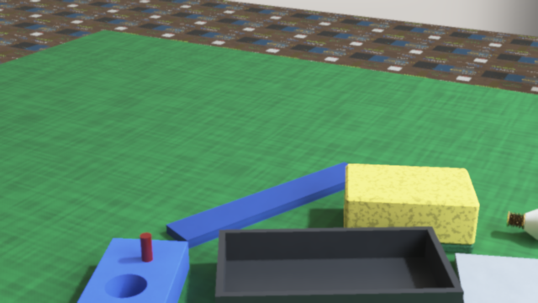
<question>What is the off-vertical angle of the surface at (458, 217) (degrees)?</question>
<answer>0 deg</answer>
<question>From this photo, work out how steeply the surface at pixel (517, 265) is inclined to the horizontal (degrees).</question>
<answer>0 deg</answer>
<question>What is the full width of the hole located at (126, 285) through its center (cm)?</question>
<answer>2.6 centimeters</answer>
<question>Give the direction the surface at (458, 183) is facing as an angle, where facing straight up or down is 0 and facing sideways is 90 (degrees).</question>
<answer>0 deg</answer>
